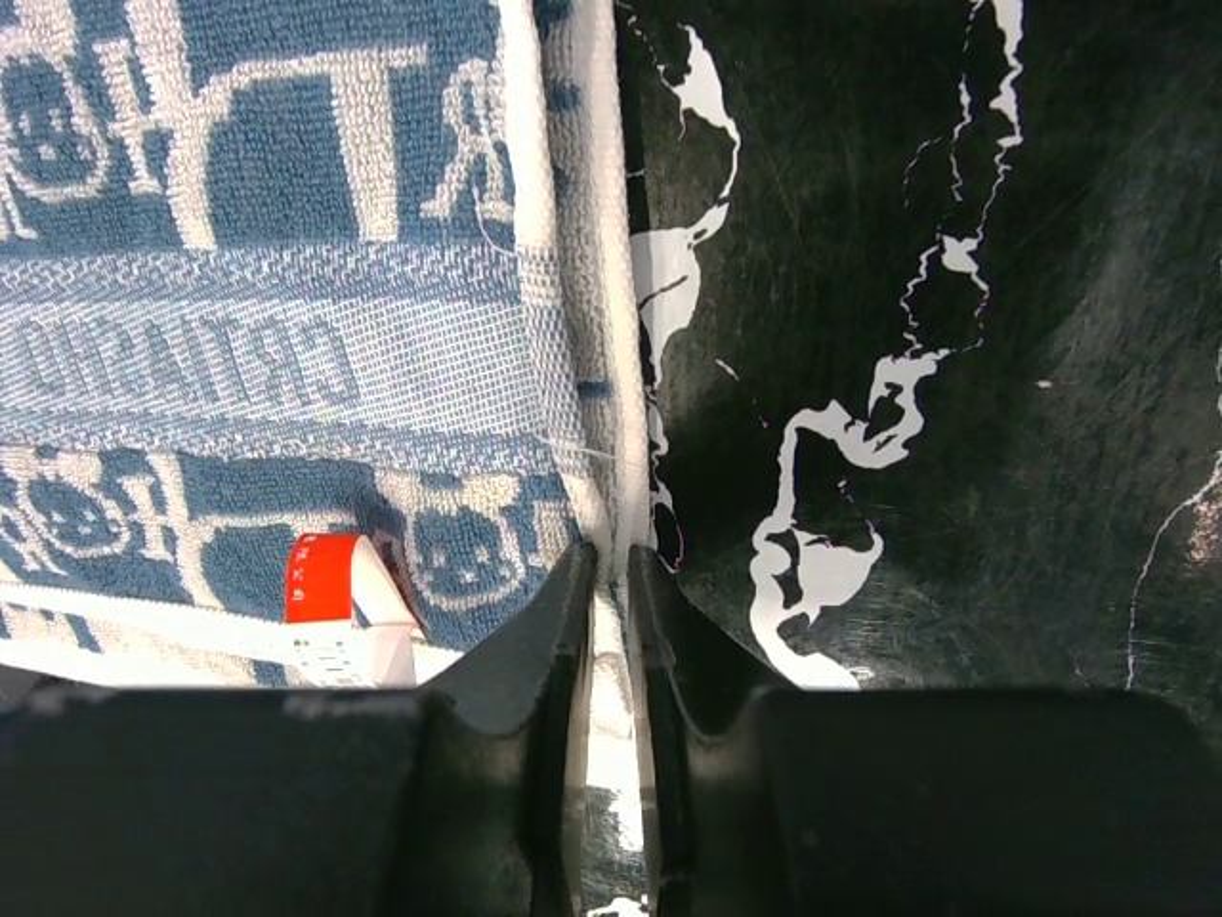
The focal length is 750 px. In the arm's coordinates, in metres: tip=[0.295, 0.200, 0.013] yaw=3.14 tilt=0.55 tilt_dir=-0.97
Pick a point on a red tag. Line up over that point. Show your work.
Red tag: pixel (325, 577)
Going straight down, the gripper lands at: (609, 564)
Gap right in the picture ≈ -0.049 m
Gap up in the picture ≈ 0.001 m
Picture right, in the arm's axes = (cos(yaw), sin(yaw)) = (cos(3.14), sin(3.14)) = (-1.000, 0.002)
Picture up, in the arm's axes = (-sin(yaw), cos(yaw)) = (-0.002, -1.000)
Move = gap right · picture right + gap up · picture up = -0.049 · (-1.000, 0.002) + 0.001 · (-0.002, -1.000) = (0.049, -0.001) m
New position = tip + move = (0.295, 0.200) + (0.049, -0.001) = (0.344, 0.199) m
Length of the move = √(0.049² + (-0.001)²) = 0.049 m
Lined up already (within 0.02 m)? 0.049 ≥ 0.02, so no
